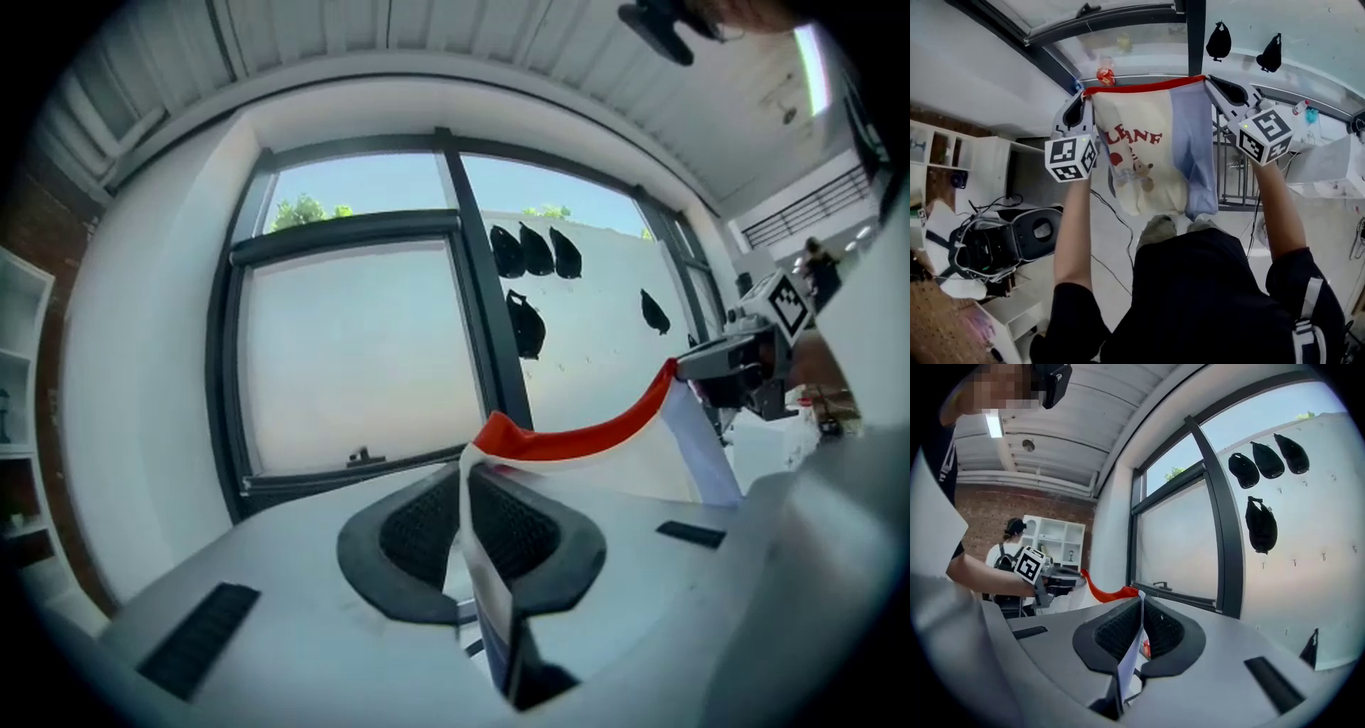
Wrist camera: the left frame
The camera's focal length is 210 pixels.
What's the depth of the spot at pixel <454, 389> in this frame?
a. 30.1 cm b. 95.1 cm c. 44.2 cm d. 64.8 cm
d. 64.8 cm
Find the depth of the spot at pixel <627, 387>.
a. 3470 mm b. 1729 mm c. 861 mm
c. 861 mm
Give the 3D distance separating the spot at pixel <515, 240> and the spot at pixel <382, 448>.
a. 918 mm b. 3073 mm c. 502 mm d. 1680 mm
a. 918 mm
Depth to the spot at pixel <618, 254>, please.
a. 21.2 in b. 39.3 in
b. 39.3 in
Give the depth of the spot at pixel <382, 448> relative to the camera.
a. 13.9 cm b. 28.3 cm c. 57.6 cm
c. 57.6 cm
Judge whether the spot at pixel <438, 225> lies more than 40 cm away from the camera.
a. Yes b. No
a. Yes
